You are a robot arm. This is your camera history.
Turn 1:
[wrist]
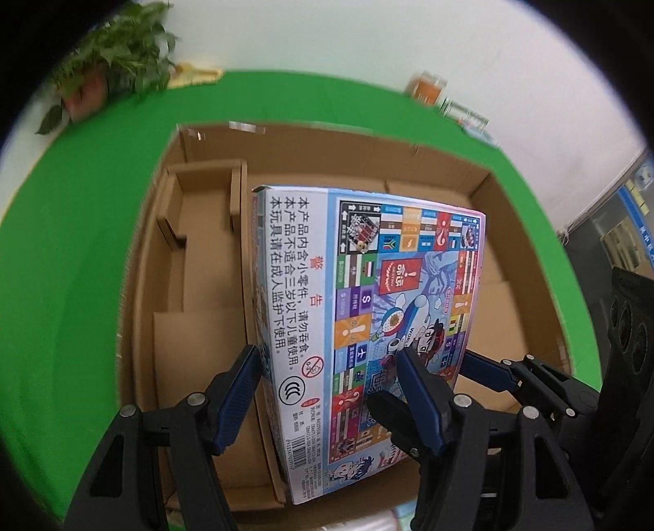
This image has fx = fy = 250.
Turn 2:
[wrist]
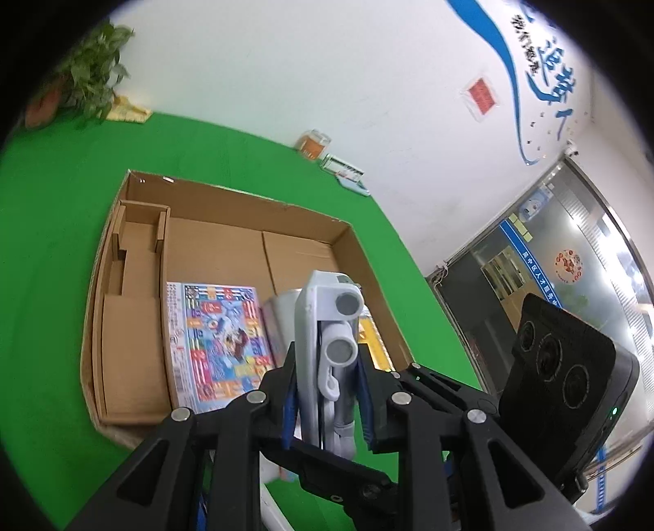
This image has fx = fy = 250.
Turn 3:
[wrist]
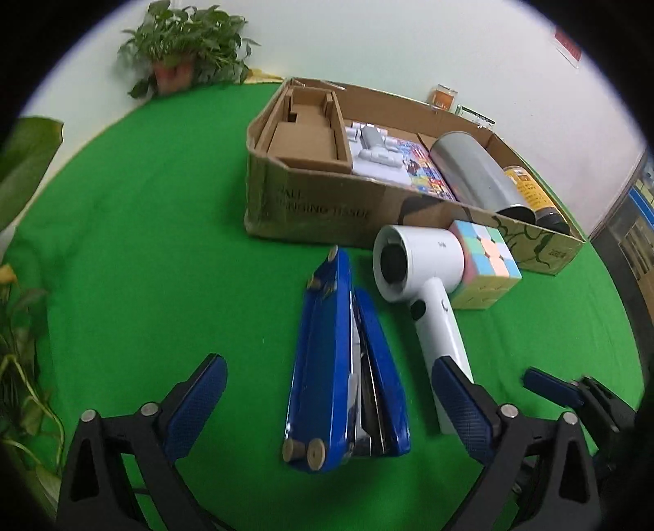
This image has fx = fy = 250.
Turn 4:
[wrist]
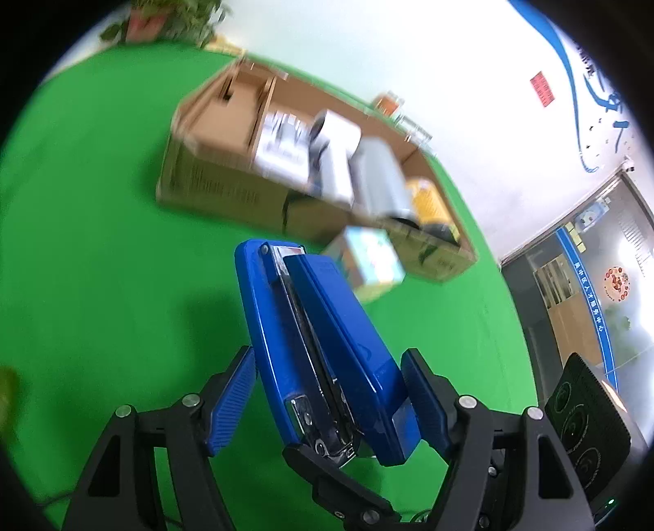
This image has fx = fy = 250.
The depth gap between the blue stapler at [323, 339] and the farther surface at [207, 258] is 7.9 cm.
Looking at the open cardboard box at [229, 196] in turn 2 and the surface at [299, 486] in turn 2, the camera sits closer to the surface at [299, 486] in turn 2.
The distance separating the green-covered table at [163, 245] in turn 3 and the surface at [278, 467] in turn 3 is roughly 19.6 cm.
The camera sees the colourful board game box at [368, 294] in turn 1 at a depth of 9.9 cm.
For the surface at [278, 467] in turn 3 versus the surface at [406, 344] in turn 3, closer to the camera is the surface at [278, 467] in turn 3.
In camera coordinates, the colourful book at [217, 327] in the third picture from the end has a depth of 26.5 cm.
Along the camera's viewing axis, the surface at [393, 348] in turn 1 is 11.1 cm out.
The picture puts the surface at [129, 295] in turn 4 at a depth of 14.6 cm.
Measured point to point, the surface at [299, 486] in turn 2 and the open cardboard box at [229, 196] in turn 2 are 44.0 cm apart.
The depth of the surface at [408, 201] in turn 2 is 137.6 cm.
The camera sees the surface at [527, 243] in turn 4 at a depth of 180.8 cm.
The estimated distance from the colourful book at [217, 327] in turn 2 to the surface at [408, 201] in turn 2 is 136.3 cm.
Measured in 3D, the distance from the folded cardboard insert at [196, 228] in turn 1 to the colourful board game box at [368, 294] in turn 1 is 17.0 cm.
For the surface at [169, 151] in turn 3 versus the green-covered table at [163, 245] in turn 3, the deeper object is the surface at [169, 151] in turn 3.
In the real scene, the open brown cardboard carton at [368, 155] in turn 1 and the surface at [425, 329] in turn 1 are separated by 24.6 cm, point to point.
